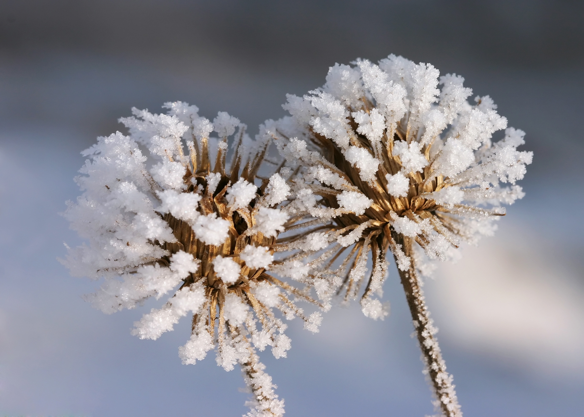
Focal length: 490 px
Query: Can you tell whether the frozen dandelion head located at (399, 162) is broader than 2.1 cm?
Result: Yes.
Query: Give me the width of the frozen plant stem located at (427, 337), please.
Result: 0.3 cm.
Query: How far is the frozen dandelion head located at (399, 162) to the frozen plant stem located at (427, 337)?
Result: 3.1 cm.
